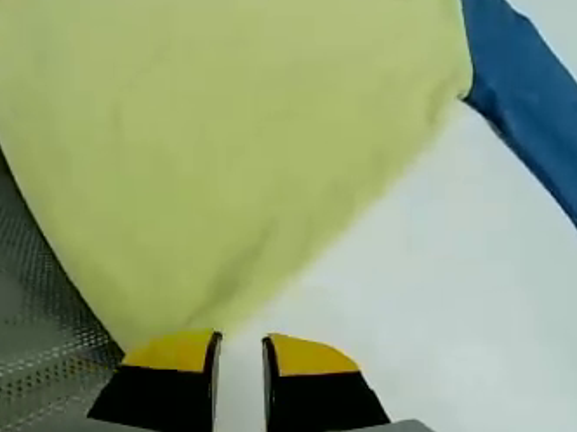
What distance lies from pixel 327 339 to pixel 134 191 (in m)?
0.120

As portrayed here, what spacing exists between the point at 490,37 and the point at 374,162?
0.155 meters

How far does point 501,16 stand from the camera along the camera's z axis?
0.776ft

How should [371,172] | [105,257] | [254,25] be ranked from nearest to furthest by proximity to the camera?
[105,257] → [371,172] → [254,25]

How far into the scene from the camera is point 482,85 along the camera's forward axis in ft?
0.686

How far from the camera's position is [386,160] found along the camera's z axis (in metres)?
0.192

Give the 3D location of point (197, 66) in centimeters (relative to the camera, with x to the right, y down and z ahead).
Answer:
(-5.2, -8.7, 19.8)

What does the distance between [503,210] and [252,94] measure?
0.539ft

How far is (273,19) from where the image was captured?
21.3cm

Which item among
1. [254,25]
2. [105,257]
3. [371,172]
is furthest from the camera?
[254,25]

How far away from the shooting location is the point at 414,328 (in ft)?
0.567

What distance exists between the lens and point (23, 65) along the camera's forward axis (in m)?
0.188

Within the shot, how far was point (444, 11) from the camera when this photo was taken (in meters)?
0.227

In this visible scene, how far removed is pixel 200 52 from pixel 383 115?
11.5 centimetres

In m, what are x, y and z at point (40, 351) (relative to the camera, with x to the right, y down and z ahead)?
(-0.107, 0.066, 0.131)

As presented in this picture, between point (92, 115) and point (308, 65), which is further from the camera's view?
point (308, 65)

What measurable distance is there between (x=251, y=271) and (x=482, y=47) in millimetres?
221

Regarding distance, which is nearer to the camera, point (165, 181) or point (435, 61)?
point (165, 181)

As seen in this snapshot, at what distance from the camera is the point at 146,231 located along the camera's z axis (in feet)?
0.557

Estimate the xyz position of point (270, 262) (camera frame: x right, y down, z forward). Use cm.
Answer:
(-0.8, 2.2, 17.1)

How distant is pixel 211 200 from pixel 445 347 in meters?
0.144

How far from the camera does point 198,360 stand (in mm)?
91

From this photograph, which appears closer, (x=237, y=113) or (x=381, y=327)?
(x=381, y=327)
